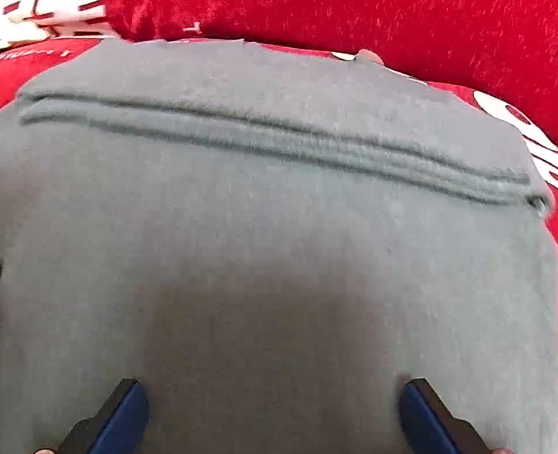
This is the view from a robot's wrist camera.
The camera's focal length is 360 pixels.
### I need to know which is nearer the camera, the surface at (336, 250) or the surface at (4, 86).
the surface at (336, 250)

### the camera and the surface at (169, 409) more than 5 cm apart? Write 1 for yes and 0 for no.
1

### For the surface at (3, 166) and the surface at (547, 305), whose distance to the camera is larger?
the surface at (3, 166)

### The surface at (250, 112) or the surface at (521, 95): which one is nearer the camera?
the surface at (250, 112)

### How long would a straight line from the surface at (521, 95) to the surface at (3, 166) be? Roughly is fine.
around 50 cm

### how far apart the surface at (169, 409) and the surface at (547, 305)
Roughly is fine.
around 16 cm

